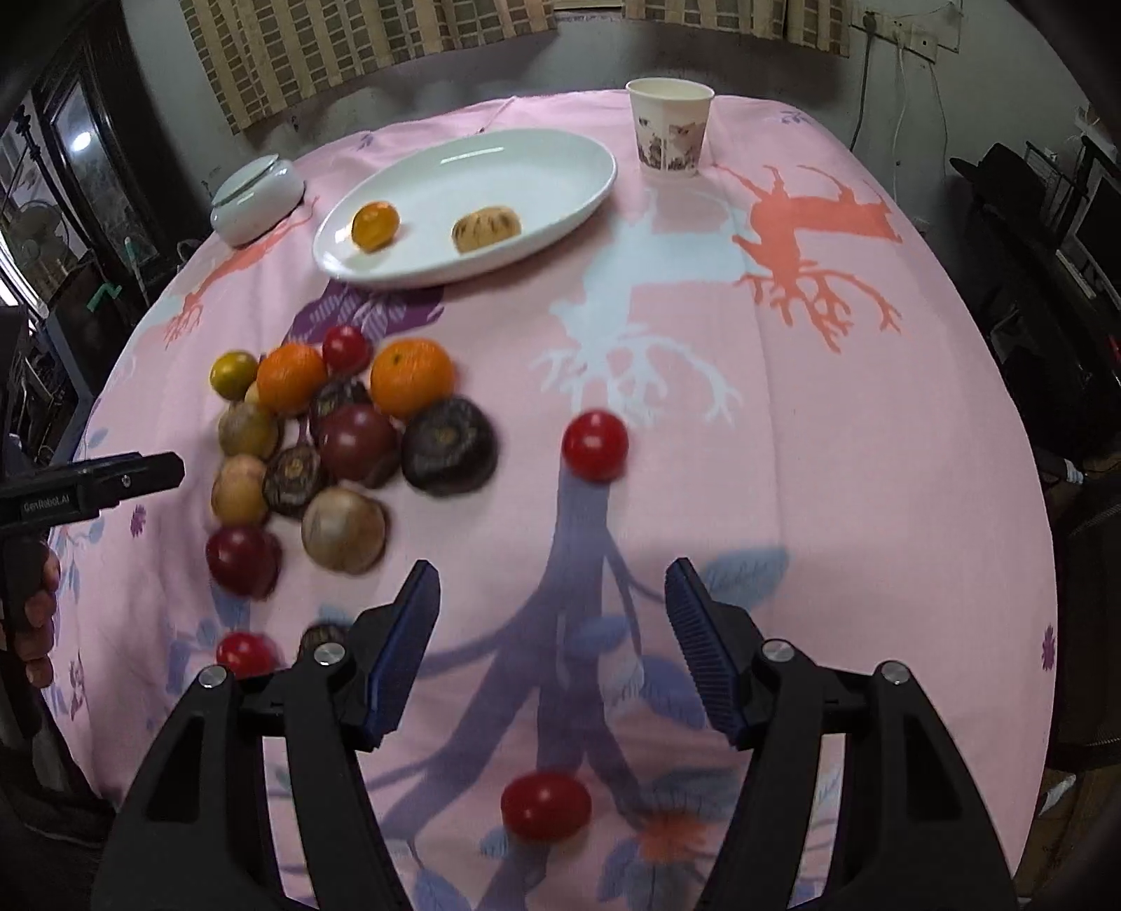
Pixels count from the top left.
### Turn the image a quarter turn anticlockwise: which of the paper cup or the red tomato at (594, 446) is then nearer the left-hand edge?
the paper cup

### Moving rightward in the image from the paper cup, is the gripper heading away from or toward the tan speckled fruit at (485, 228)?
away from

### Shifting the paper cup which way, right or left in the camera view, would widen the horizontal gap between it and the tan speckled fruit at (485, 228)?
right

